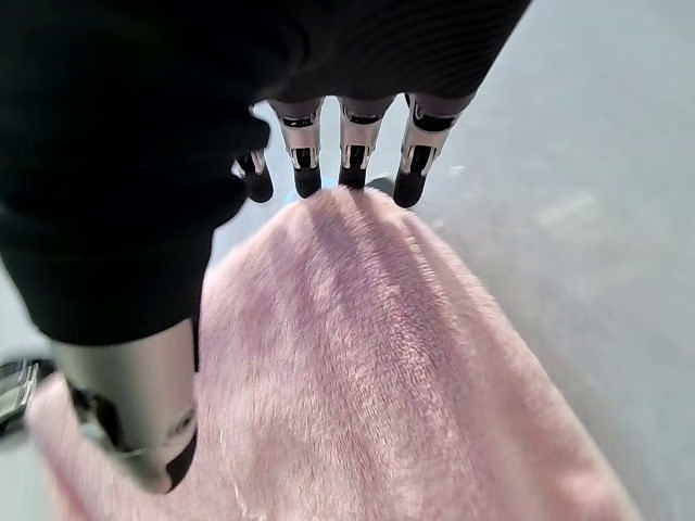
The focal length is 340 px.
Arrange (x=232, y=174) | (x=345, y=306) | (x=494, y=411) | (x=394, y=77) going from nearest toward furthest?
(x=232, y=174), (x=394, y=77), (x=494, y=411), (x=345, y=306)

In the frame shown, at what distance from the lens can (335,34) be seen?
7.3 centimetres

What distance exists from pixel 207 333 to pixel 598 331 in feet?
0.691

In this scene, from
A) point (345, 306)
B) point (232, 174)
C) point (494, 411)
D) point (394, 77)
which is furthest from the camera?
point (345, 306)

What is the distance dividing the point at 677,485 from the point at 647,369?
0.055 m

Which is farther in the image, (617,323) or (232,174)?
(617,323)

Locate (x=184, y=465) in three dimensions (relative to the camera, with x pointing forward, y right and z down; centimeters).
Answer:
(7.5, -3.2, 4.2)

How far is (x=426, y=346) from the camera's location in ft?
0.527

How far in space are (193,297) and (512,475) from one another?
148mm

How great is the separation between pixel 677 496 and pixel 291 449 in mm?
184

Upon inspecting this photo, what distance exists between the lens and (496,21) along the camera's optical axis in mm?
71

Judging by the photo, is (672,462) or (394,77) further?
(672,462)

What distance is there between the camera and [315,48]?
6.5 centimetres

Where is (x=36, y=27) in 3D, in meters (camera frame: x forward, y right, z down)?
(0.037, -0.032, -0.027)

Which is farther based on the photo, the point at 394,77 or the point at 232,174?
the point at 394,77

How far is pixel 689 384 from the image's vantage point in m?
0.156

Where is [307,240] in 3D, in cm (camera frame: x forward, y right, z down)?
(19.6, -1.3, -2.1)

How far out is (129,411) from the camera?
60 mm

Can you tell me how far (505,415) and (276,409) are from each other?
0.359ft

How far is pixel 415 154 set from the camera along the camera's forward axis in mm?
162

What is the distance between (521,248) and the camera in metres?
0.189

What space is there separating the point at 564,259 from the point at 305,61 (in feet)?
0.569

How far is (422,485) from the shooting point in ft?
0.493
